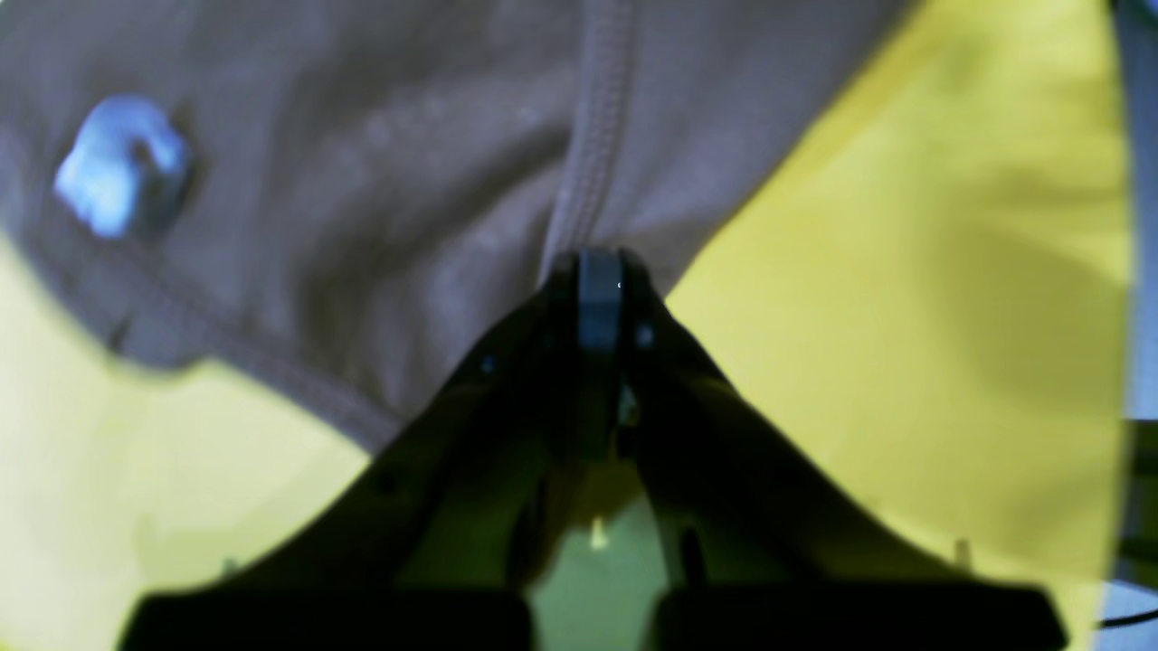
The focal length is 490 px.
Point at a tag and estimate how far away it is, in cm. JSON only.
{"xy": [123, 167], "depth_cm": 12.5}
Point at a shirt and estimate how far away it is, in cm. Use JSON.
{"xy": [379, 181], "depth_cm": 12.7}
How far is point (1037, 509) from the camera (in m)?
0.123
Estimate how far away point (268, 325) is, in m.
0.121
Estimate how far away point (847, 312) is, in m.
0.128
